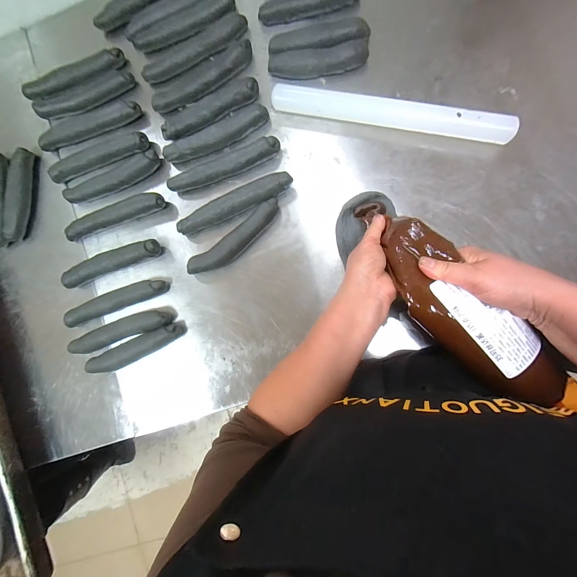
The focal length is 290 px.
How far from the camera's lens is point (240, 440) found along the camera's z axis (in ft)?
0.86

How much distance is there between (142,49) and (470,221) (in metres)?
0.56

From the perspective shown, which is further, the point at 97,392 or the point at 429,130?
the point at 97,392

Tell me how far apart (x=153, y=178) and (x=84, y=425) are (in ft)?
1.29

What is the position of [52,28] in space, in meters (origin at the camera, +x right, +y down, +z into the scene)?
(-0.386, -0.426, 0.493)

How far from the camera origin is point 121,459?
4.176 feet

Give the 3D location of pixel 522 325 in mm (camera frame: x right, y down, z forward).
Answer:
(227, 36, 268)

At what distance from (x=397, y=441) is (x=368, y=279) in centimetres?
16.4

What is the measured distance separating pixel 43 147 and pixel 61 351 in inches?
12.79

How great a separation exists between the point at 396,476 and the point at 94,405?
0.46 m

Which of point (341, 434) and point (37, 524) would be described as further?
point (37, 524)

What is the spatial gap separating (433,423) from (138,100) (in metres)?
0.58

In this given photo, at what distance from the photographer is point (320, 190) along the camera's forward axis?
41.1 centimetres

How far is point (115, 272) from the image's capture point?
44.0 centimetres

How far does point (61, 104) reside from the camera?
1.544 feet

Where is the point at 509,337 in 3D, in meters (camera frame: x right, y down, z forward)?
(0.212, 0.047, 0.265)

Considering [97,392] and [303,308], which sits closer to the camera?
[303,308]

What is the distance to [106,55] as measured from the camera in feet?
1.49

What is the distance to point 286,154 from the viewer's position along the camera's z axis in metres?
0.42

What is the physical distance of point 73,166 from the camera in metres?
0.44

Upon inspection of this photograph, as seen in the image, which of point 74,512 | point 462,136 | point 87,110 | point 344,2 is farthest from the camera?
point 74,512

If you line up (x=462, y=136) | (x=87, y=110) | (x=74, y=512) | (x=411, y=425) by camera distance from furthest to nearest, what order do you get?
(x=74, y=512), (x=87, y=110), (x=462, y=136), (x=411, y=425)

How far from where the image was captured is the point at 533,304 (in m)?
0.24
